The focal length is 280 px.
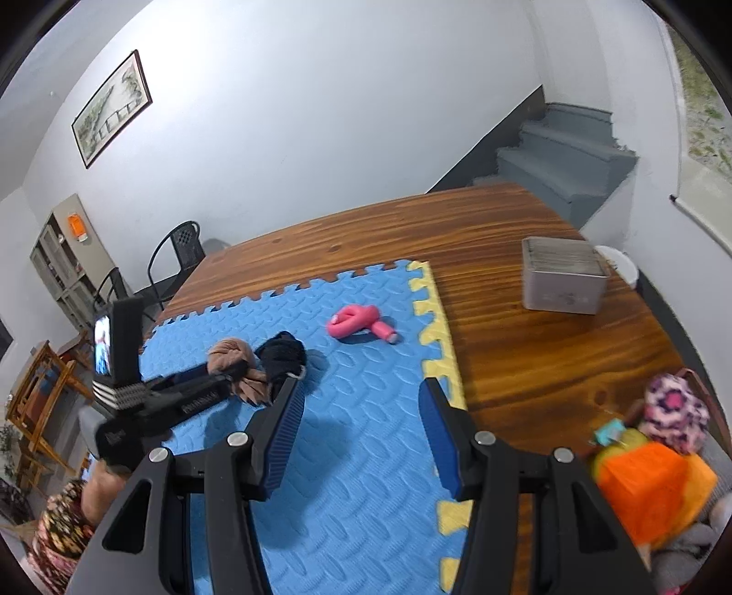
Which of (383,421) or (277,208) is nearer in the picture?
(383,421)

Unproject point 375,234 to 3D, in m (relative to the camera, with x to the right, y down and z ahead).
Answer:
(0.033, -0.159, 0.562)

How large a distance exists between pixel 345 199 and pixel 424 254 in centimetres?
158.7

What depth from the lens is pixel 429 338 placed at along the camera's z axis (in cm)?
29.1

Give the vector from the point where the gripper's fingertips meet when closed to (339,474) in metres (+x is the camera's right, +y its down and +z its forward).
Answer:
(-0.018, 0.098, 0.077)

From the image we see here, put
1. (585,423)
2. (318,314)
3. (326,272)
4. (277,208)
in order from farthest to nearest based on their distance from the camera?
(277,208) > (326,272) > (318,314) > (585,423)

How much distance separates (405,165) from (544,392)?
1.800 m

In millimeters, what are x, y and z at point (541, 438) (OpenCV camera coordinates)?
(162, 112, 193)

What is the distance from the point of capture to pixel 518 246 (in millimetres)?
406

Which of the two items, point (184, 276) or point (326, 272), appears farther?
point (184, 276)

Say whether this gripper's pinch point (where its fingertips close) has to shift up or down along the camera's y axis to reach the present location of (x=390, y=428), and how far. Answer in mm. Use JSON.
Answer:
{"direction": "down", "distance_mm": 63}

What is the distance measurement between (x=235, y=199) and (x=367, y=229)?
1733mm

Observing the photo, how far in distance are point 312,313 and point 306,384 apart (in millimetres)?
120

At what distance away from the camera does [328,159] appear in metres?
1.675

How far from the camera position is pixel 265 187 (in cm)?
181.1

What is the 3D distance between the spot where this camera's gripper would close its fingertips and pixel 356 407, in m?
0.135

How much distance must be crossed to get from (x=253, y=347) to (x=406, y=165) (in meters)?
1.731

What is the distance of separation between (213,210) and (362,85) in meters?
1.448

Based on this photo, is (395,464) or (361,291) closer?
(395,464)

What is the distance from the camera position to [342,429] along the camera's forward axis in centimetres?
23.8

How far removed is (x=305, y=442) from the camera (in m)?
0.237

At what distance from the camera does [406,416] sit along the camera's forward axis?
0.760 ft

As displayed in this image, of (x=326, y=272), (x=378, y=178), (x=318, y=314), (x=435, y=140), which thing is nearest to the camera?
(x=318, y=314)

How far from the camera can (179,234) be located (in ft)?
5.879

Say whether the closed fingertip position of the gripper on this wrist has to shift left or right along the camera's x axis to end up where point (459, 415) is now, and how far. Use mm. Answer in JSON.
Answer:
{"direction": "right", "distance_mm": 34}

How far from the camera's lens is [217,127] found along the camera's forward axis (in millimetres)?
1474

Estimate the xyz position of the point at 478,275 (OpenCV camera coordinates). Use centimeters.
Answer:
(17.1, -5.3, 38.0)
